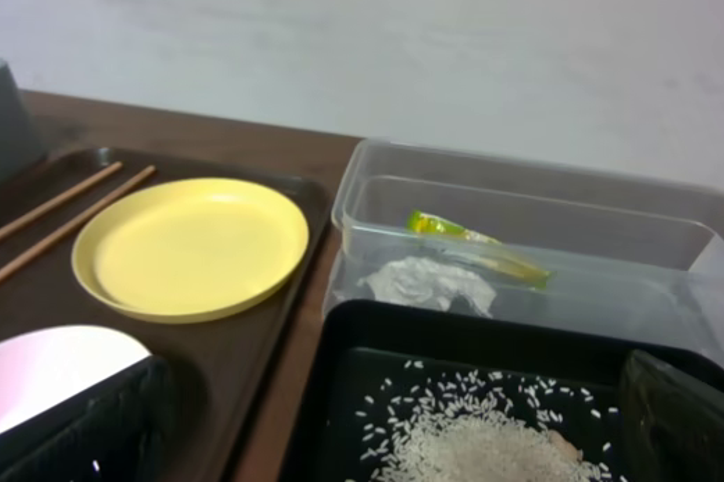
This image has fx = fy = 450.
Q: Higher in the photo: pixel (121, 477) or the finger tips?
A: The finger tips are higher in the photo.
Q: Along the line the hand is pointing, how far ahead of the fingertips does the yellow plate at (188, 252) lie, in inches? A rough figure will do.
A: That'd be 11 inches.
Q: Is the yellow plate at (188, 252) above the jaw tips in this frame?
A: Yes.
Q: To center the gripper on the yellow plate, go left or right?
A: Should be left.
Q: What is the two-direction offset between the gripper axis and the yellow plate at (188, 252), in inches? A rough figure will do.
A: Move the gripper 7 inches left and 4 inches down.
